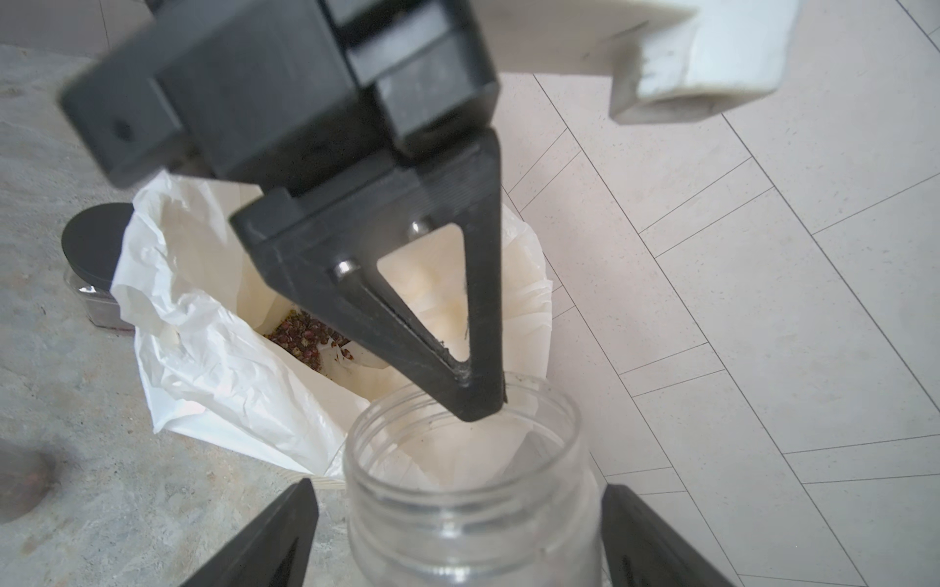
**How far does the hand have to reach forward to get level with the lid? (Unit: centimeters) Digits only.**
23.0

**Does the end effector need a leftward or rightward shift to align with the lid?**
left

